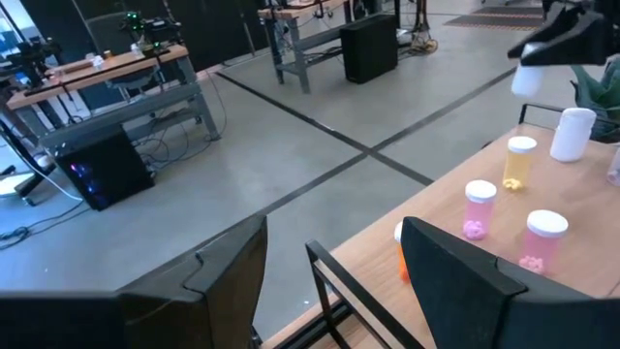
Q: If air were blown at the white cap at pixel (x=547, y=224) from the photo's middle outward, which way would the white cap at pixel (x=547, y=224) be pushed, right or left?
A: right
Q: To tow the white cap at pixel (x=547, y=224) toward the nearer side edge of the picture, do you pull it right?
A: yes
Q: Coming at the yellow bottle at pixel (x=521, y=144) from the side nearest the gripper: is that from the right or left in the image?
A: left
Q: If the yellow bottle at pixel (x=521, y=144) were knocked straight sideways toward the farther of the photo's left and right edges, which edge would it head for, left or right?
A: left
